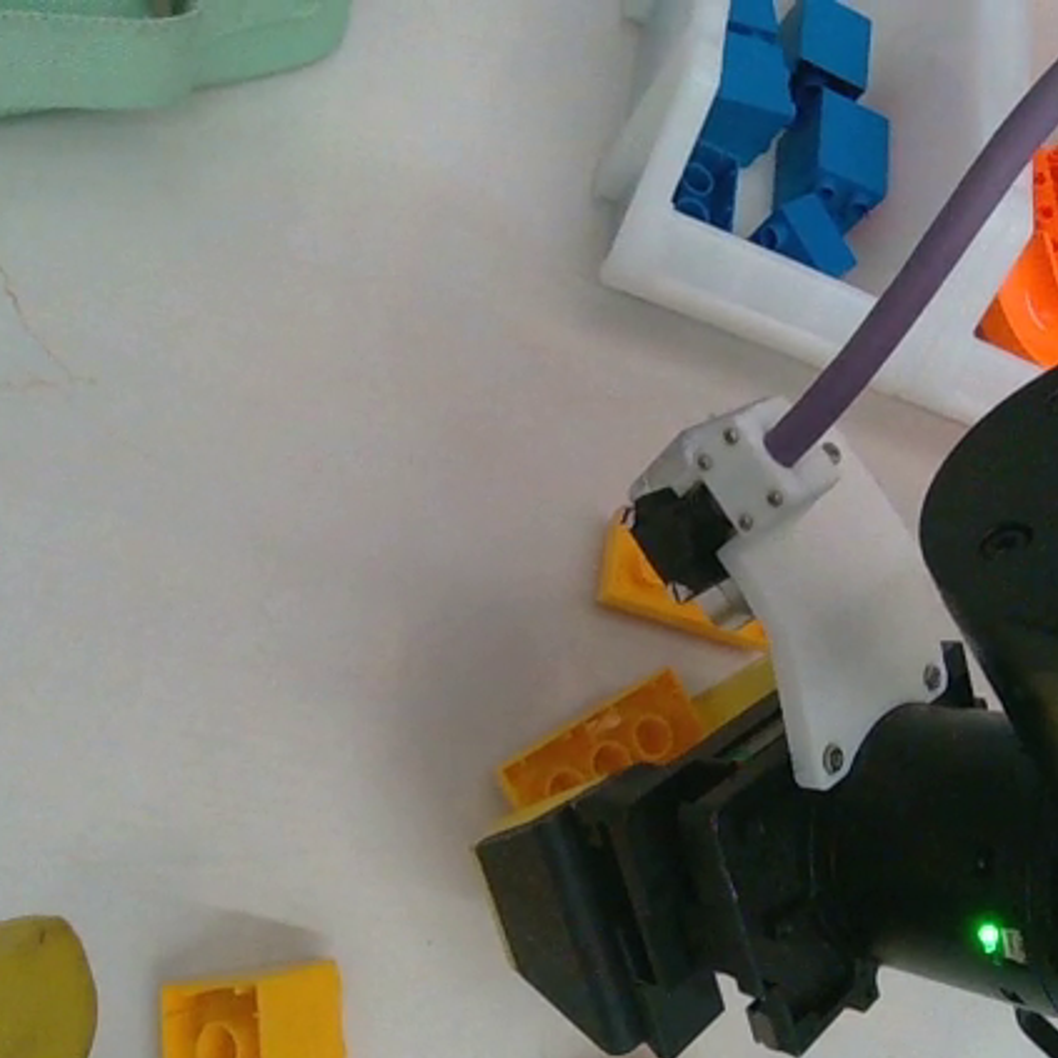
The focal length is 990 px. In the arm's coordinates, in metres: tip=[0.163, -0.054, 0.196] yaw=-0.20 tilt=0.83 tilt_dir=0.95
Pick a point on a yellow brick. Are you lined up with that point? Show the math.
Yellow brick: pixel (253, 1044)
Going straight down, the gripper lands at: (289, 924)
Offset right in the image ≈ -0.009 m
Offset up in the image ≈ -0.026 m
Image right, in the arm's axes = (cos(yaw), sin(yaw)) = (cos(-0.20), sin(-0.20)) = (0.980, -0.199)
Image up, in the arm's axes = (-sin(yaw), cos(yaw)) = (0.199, 0.980)
Move = offset right × image right + offset up × image up = -0.009 × (0.980, -0.199) + (-0.026) × (0.199, 0.980) = (-0.014, -0.024) m
New position = tip + move = (0.163, -0.054) + (-0.014, -0.024) = (0.149, -0.078) m
Length of the move = √((-0.014)² + (-0.024)²) = 0.028 m
Lined up (within 0.02 m)? 0.028 ≥ 0.02, so no
